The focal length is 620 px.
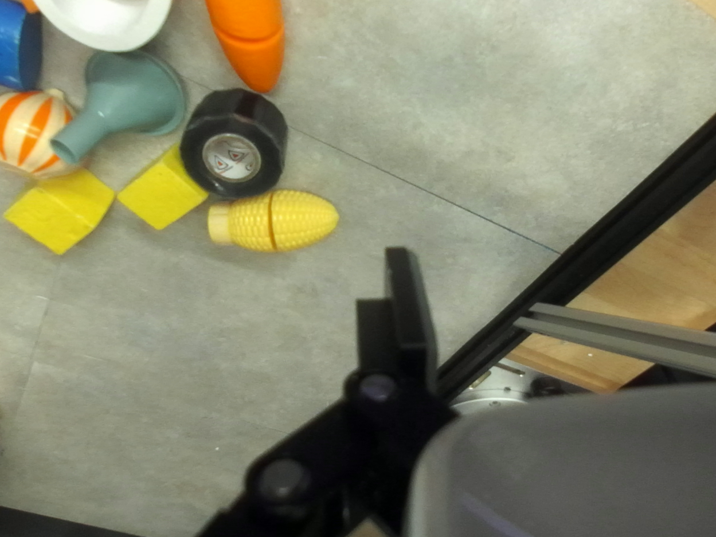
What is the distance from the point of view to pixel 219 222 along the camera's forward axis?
0.377 m

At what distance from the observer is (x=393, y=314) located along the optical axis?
0.121 m

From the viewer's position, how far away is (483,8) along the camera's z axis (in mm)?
306

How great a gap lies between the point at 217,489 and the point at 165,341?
0.858ft

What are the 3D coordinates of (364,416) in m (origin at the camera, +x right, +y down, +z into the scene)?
(0.001, 0.024, 0.101)

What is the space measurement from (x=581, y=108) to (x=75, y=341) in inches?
16.70

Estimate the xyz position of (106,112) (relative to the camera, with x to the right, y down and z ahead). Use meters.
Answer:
(-0.130, -0.081, 0.321)

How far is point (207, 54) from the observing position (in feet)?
1.076

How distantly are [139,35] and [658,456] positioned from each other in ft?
0.931

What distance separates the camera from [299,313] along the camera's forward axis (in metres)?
0.474

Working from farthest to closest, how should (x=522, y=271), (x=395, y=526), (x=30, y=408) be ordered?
(x=30, y=408) → (x=522, y=271) → (x=395, y=526)

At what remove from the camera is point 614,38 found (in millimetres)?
314

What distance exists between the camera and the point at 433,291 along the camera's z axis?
1.479 ft

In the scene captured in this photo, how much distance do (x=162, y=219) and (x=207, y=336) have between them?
157 mm

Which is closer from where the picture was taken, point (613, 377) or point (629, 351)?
point (629, 351)

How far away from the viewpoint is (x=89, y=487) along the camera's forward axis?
707 millimetres

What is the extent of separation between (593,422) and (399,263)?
0.211 ft

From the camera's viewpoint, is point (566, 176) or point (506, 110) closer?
point (506, 110)

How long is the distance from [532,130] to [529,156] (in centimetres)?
1.9

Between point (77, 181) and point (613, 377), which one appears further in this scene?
point (613, 377)

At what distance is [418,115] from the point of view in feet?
1.149

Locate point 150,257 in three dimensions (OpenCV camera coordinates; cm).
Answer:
(-14.7, -0.8, 43.9)

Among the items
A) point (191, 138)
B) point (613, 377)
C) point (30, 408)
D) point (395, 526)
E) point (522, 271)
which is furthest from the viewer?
point (30, 408)
